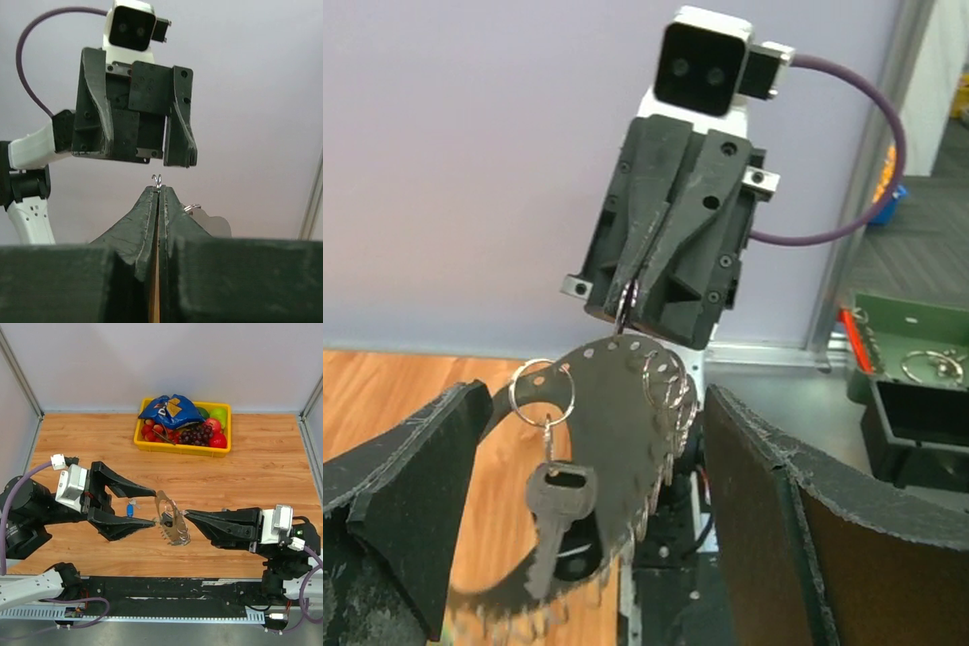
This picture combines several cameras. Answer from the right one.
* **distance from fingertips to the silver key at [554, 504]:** 2.7 inches
